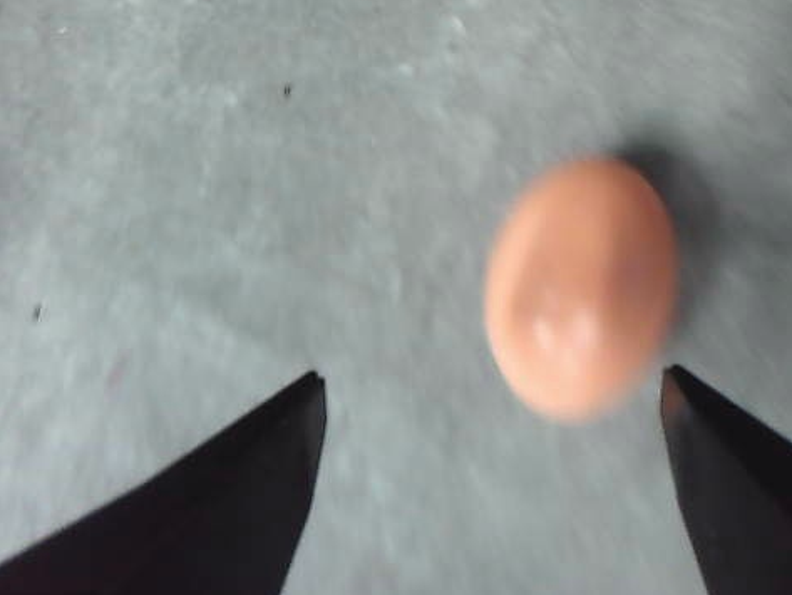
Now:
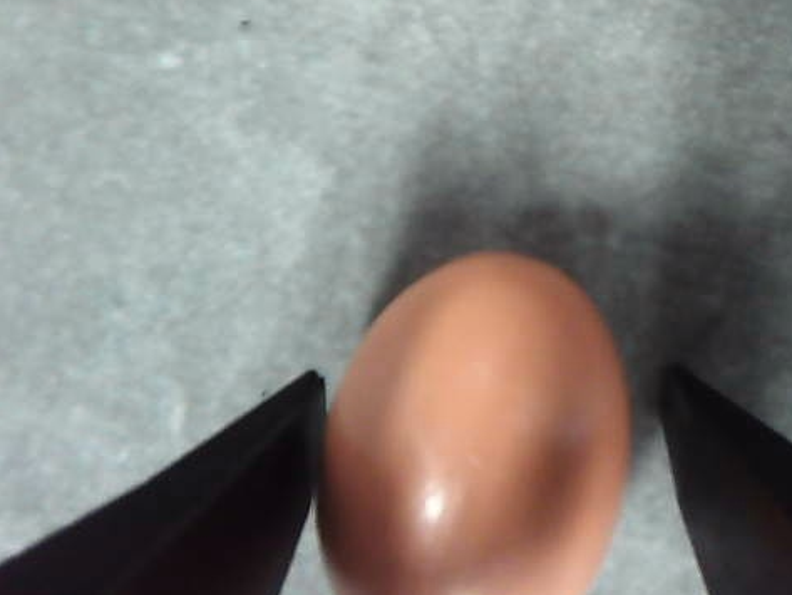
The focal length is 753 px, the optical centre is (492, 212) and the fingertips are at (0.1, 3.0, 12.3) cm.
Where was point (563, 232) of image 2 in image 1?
[642, 162]
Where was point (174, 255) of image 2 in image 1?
[400, 187]
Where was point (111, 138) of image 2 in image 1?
[368, 116]
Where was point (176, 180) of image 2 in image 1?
[405, 140]
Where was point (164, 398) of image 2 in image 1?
[389, 275]
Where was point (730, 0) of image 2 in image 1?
[752, 16]
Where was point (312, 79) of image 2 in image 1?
[490, 77]
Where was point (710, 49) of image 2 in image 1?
[737, 46]
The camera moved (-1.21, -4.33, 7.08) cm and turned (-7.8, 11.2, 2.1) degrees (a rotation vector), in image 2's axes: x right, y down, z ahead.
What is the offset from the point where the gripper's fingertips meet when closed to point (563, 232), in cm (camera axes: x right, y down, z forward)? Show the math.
In image 1: (642, 162)
Lens distortion: small
Without the rotation = (642, 162) rotated by (7.8, -11.2, -2.1) degrees = (490, 56)
Disparity in y = 56 - 232 = -176 px
Pixels from centre = 56 - 212 = -156 px
Depth = (focal length * move down - pixels from centre * move ahead) / disparity = (753 * (-4.33) - (-156) * 7.08) / (-176) = (-3260.49 - (-1104.48)) / (-176) = -2156.01 / (-176) = 12.3 cm
Right of the camera = (x - centre x) * depth / focal length = (563 - 492) * 12.3 / 753 = 1.2 cm
Down from the camera = (y - centre y) * depth / focal length = (232 - 212) * 12.3 / 753 = 0.3 cm
Offset = (right, down, depth) - fingertips = (1.2, 0.3, 12.3) - (0.1, 3.0, 12.3) = (1.1, -2.7, 0.0) cm
Between the fingers? no
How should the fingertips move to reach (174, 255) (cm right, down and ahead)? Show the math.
In image 1: (400, 187)
Lens distortion: small
Without the rotation = (400, 187) rotated by (7.8, -11.2, -2.1) degrees = (239, 86)
Disparity in y = 86 - 255 = -169 px
Pixels from centre = 86 - 212 = -126 px
Depth = (focal length * move down - pixels from centre * move ahead) / disparity = (753 * (-4.33) - (-126) * 7.08) / (-169) = (-3260.49 - (-892.08)) / (-169) = -2368.41 / (-169) = 14.0 cm
Right of the camera = (x - centre x) * depth / focal length = (174 - 492) * 14.0 / 753 = -5.9 cm
Down from the camera = (y - centre y) * depth / focal length = (255 - 212) * 14.0 / 753 = 0.8 cm
Offset = (right, down, depth) - fingertips = (-5.9, 0.8, 14.0) - (0.1, 3.0, 12.3) = (-6.0, -2.2, 1.7) cm
Between the fingers? no
